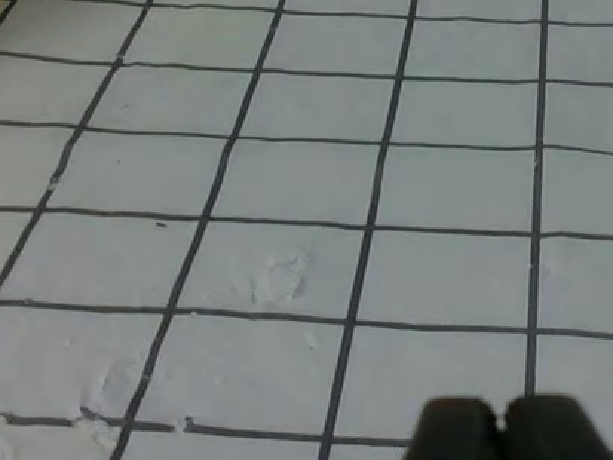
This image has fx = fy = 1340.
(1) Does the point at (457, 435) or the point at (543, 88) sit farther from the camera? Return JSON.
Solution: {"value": "point at (543, 88)"}
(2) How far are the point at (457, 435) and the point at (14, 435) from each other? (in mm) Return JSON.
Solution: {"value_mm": 239}
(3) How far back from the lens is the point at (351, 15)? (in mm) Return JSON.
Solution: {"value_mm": 474}
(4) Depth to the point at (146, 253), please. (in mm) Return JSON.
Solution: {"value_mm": 378}
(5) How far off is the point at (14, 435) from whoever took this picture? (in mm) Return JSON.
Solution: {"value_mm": 329}
